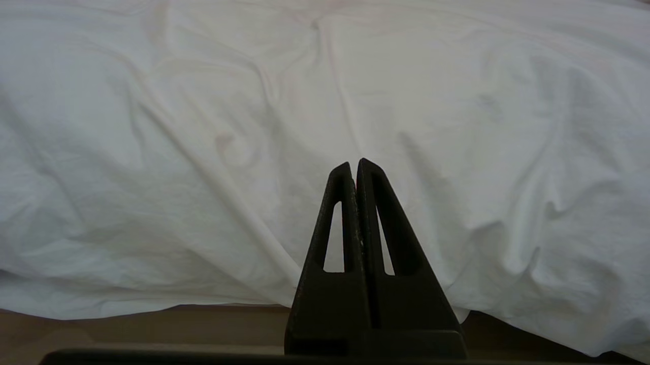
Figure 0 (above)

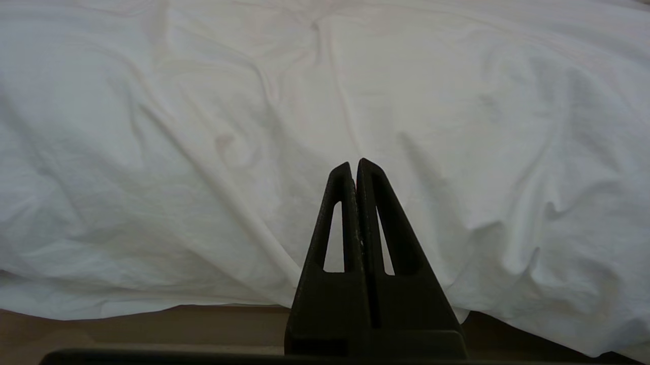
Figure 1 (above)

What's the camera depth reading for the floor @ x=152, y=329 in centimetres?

68.5 centimetres.

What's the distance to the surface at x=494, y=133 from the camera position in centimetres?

30.8 centimetres.

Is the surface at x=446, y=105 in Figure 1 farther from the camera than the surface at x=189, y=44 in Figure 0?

No.

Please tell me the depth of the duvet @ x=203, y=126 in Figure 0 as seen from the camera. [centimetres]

30.2 centimetres.

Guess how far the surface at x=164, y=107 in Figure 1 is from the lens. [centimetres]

30.1 centimetres.

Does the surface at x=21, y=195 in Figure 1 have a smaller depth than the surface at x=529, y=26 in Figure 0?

Yes.

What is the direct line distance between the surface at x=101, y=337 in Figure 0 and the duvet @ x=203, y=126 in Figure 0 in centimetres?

67.5 centimetres.

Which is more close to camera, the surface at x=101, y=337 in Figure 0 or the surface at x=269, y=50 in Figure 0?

The surface at x=269, y=50 in Figure 0.

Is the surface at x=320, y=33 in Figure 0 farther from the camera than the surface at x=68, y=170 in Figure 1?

Yes.

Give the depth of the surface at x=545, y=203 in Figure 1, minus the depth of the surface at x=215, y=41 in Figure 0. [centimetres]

-11.0 centimetres.

